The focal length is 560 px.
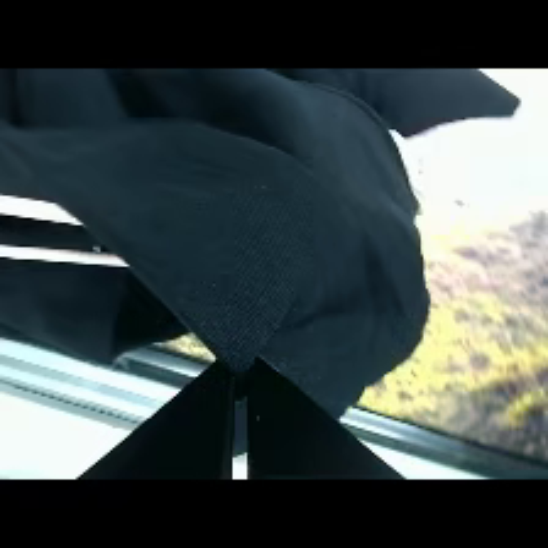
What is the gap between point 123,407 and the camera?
47.5cm

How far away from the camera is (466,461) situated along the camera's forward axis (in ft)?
1.494

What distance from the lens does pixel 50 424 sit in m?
0.482

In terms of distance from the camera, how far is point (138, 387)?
1.544 feet

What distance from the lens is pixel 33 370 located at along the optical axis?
18.85 inches

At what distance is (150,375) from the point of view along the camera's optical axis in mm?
468

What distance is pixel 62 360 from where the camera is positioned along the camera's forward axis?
1.561 feet

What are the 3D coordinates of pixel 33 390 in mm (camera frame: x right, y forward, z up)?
(-175, 481, -74)

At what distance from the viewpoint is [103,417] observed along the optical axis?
1.569 ft

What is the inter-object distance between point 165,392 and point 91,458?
0.089 m

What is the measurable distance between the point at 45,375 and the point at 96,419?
5.8 cm

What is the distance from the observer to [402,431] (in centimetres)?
45.7

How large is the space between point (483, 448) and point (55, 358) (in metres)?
0.360

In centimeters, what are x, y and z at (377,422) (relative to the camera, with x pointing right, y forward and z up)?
(11.4, 45.7, -9.6)

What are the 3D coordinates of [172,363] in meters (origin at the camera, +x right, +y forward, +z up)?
(-0.054, 0.463, -0.049)
